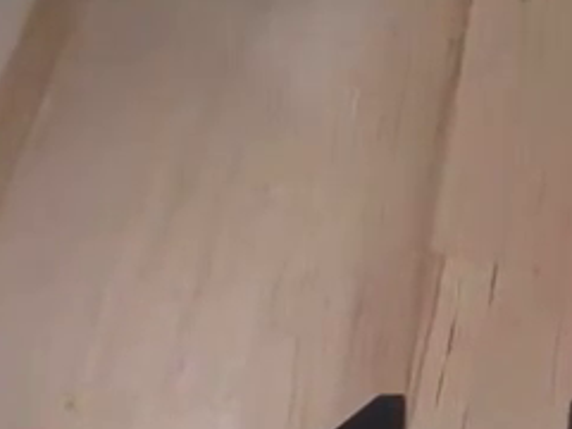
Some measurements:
How far does pixel (x=515, y=215) lie from the point of view of this shot (centimetres)?
23.9 cm

pixel (x=213, y=351) further than 13 cm from cam
yes

If I'm looking through this camera, how far away is pixel (x=394, y=3) (centimetres)?
27.4 cm

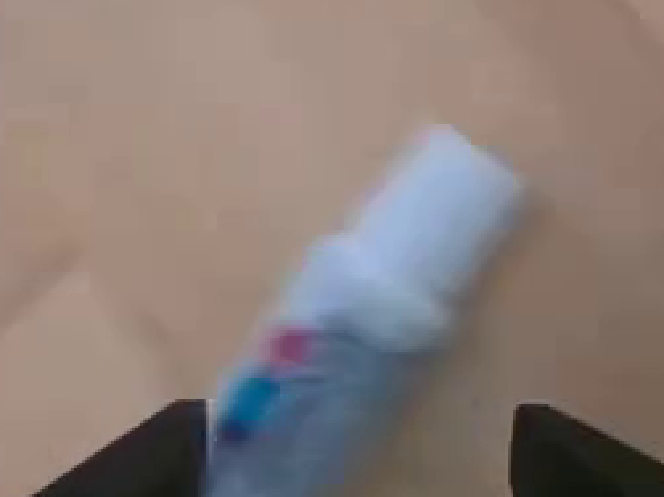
How far does pixel (x=546, y=173) lie from the point of view of this shot (centimetres)?
12.2 cm

pixel (x=120, y=199) further than 6.6 cm from cam
yes

If I'm looking through this camera, how far away is pixel (x=585, y=292) (centimetres)?
11.9 cm

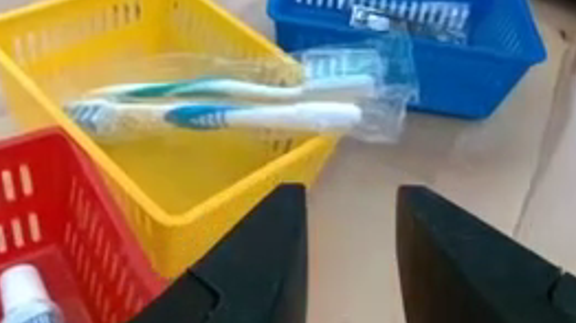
How far does pixel (x=214, y=315) lie from the point of view of this shot (centimetres)?
6.8 cm

pixel (x=91, y=249) further than 10 cm from cam
yes

If I'm looking through this camera, how far away is pixel (x=31, y=152) (centimetres)?
27.9 cm

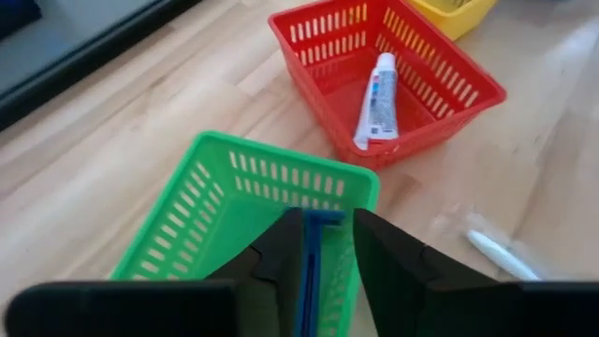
How far does pixel (x=71, y=303) lie from the point of view of this shot (centimetres)?
3.5 cm

pixel (x=340, y=271) further than 10 cm from cam
yes

If I'm looking through this camera, how far away is pixel (x=401, y=104) (centimetres)?
26.1 cm

